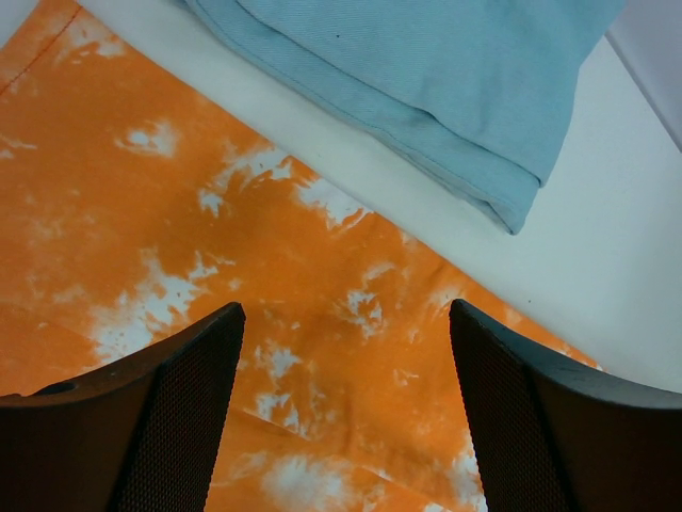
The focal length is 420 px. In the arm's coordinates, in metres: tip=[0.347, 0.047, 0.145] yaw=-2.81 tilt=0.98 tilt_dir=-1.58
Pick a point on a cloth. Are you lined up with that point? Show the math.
Cloth: pixel (152, 212)
Spot straight below the gripper: (253, 290)
Offset right in the picture ≈ -0.060 m
Offset up in the picture ≈ 0.047 m
Picture right, in the arm's axes = (cos(yaw), sin(yaw)) = (cos(-2.81), sin(-2.81)) = (-0.946, -0.326)
Picture up, in the arm's axes = (-sin(yaw), cos(yaw)) = (0.326, -0.946)
Move = offset right · picture right + offset up · picture up = -0.060 · (-0.946, -0.326) + 0.047 · (0.326, -0.946) = (0.072, -0.025) m
Goal = tip + move = (0.347, 0.047) + (0.072, -0.025) = (0.419, 0.022) m
Distance to move = √(0.072² + (-0.025)²) = 0.076 m
Lined up (within 0.02 m)? 0.076 ≥ 0.02, so no
